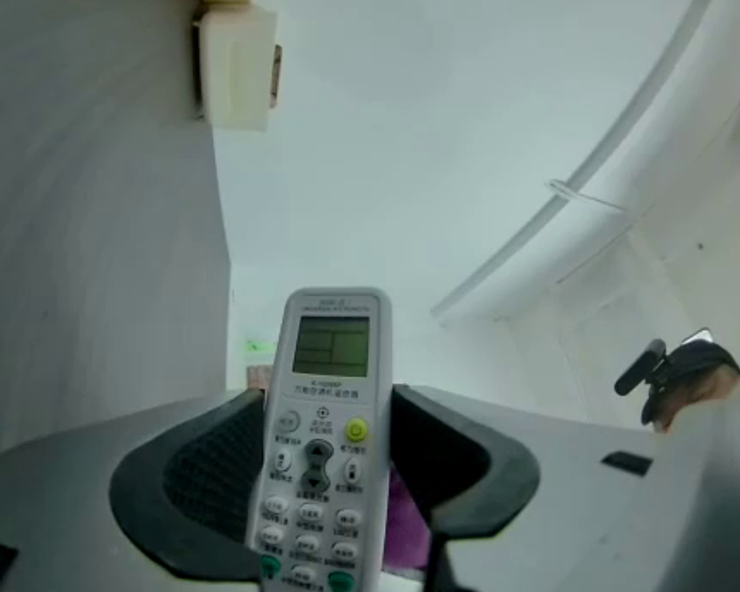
In this image, the depth of the spot at x=443, y=186 is roughly 85 cm.
The depth of the white push-button remote control at x=320, y=446 is 9 cm.
The range from the camera to the spot at x=283, y=157 is 59 cm.
